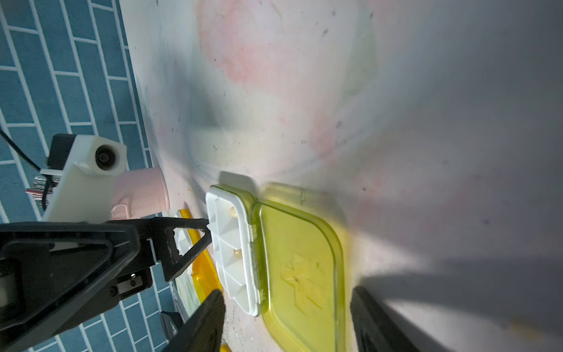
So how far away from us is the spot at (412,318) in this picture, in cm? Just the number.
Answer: 7.8
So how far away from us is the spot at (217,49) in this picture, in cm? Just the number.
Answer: 15.1
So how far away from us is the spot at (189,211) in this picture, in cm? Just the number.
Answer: 30.3
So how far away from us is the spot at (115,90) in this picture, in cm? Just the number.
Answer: 46.4
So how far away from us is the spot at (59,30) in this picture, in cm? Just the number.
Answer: 39.4
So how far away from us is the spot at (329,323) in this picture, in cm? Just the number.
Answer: 11.2
